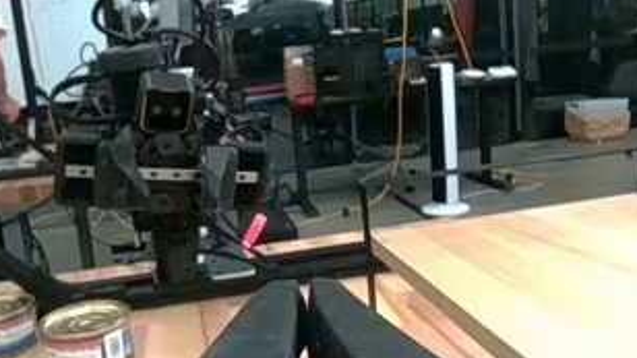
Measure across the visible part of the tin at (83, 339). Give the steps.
Actual span ≈ 7.6 cm
Opposite edges: (45, 343), (131, 336)
Span in pixels = √((131 − 45)² + (343 − 336)²) = 86 px
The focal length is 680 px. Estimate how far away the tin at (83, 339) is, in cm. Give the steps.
Depth = focal length × actual span / span in pixels = 680 × 7.6 / 86 = 60.1 cm
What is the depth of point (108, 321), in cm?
61.5
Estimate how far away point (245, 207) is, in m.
0.62
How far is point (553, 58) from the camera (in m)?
3.64
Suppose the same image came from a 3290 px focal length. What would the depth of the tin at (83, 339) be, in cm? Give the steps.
Depth = focal length × actual span / span in pixels = 3290 × 7.6 / 86 = 290.7 cm
